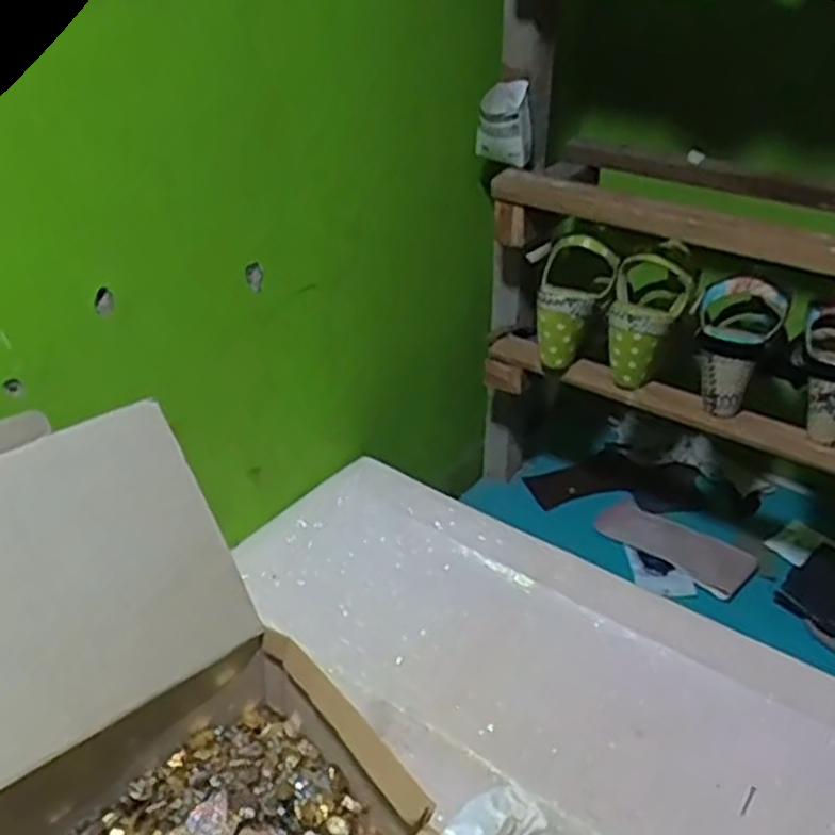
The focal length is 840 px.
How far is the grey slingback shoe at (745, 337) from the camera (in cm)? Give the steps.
Opposite edges: (769, 281), (704, 408)
Physical size across the line of sight: about 14.1 cm
Size in the image = sqrt((769 - 704)^2 + (408 - 281)^2) = 143 px
Distance from the camera = focal length * physical size / size in the image = 840 * 14.1 / 143 = 82.8 cm
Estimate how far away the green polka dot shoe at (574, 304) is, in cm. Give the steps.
Opposite edges: (591, 235), (549, 371)
Physical size across the line of sight: about 15.2 cm
Size in the image = sqrt((591 - 549)^2 + (371 - 235)^2) = 142 px
Distance from the camera = focal length * physical size / size in the image = 840 * 15.2 / 142 = 89.9 cm
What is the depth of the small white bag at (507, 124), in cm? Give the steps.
Opposite edges: (522, 78), (517, 168)
Physical size across the line of sight: about 9.3 cm
Size in the image = sqrt((522 - 517)^2 + (168 - 78)^2) = 90 px
Distance from the camera = focal length * physical size / size in the image = 840 * 9.3 / 90 = 86.8 cm
